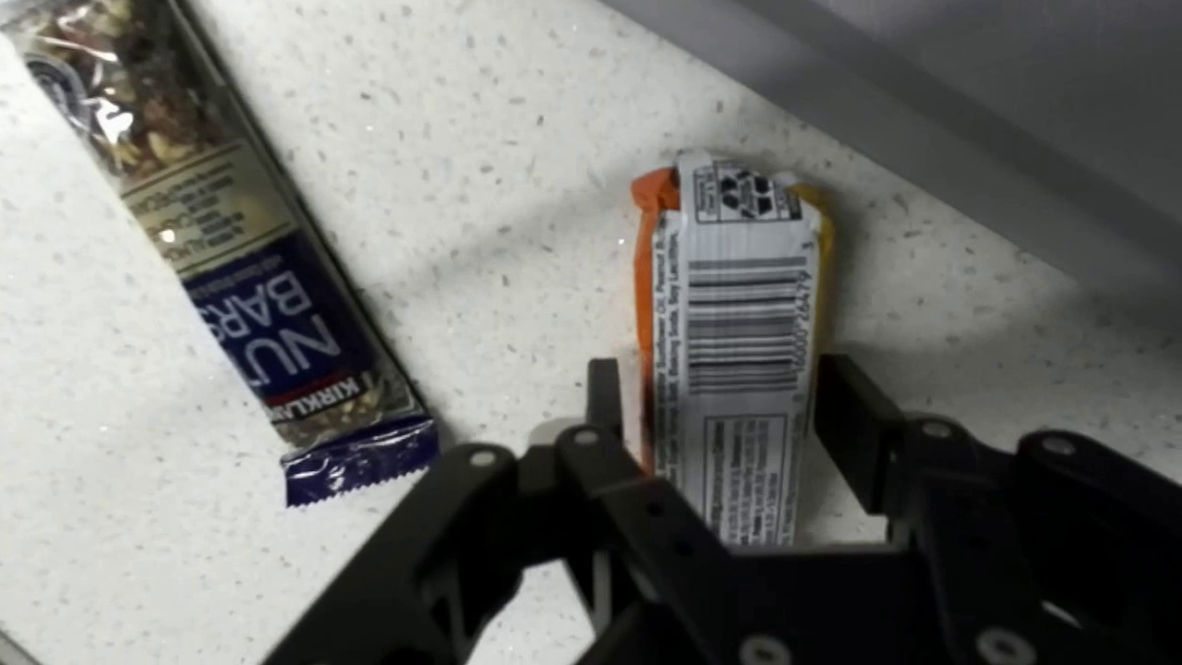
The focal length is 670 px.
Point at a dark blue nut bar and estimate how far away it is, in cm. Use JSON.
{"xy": [250, 269], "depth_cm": 16.1}
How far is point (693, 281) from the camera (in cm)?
14.3
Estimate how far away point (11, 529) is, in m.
0.23
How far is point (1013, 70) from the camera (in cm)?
14.1
